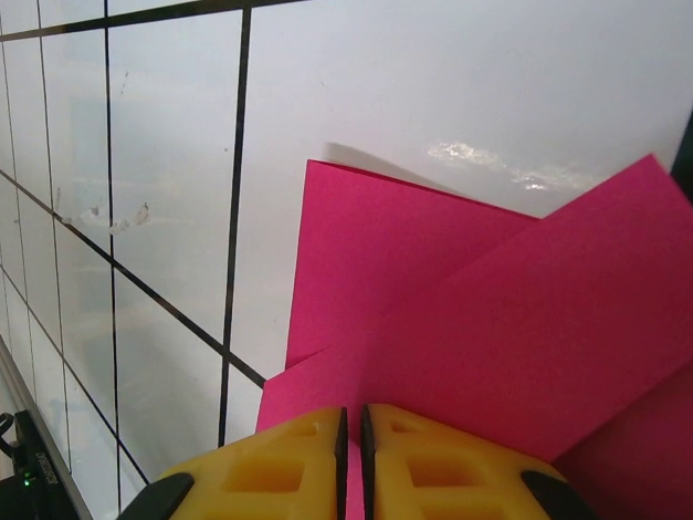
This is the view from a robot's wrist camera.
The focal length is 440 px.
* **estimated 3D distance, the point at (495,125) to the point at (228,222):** 83 mm.
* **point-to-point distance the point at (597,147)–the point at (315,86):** 60 mm.
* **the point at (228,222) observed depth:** 128 mm.
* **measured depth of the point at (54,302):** 294 mm.
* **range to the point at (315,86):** 97 mm.
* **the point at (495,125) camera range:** 70 mm.
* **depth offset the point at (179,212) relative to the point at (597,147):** 89 mm.
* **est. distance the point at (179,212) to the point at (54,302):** 207 mm.
